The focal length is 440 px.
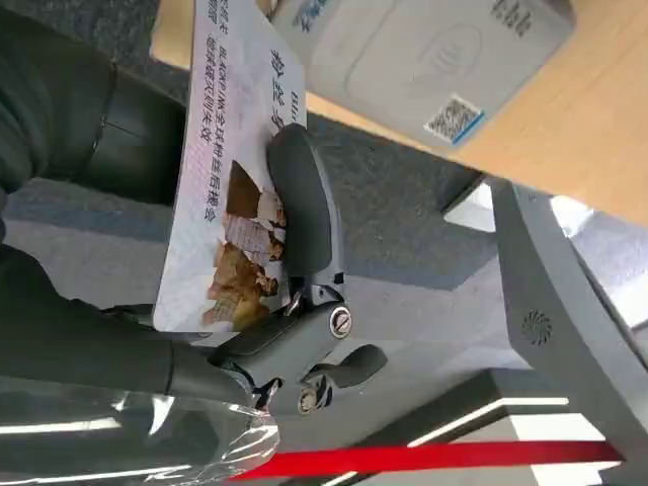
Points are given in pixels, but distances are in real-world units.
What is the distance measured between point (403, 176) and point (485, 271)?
0.806 metres

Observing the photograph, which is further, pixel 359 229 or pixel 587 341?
pixel 359 229

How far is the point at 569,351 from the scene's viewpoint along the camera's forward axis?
1.113 m

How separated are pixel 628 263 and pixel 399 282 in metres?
1.186

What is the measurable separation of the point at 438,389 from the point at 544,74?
3.217 meters

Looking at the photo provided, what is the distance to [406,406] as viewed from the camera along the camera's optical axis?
3.406m

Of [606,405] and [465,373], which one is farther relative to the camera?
[465,373]

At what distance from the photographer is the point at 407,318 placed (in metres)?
2.160

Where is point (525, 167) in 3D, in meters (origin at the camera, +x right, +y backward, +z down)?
(0.142, -0.311, -0.053)

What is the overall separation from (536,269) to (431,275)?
2.206 feet

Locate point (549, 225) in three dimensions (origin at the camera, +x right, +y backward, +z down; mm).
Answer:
(695, -1366, -54)

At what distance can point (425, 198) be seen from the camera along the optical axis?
1.474 meters

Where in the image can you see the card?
(226, 152)

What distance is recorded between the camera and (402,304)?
2.033m

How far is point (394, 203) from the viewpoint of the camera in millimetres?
1456

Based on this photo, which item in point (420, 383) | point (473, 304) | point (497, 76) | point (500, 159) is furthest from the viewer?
point (420, 383)

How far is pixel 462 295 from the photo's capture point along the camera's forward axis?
6.795 feet

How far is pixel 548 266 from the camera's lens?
1219mm
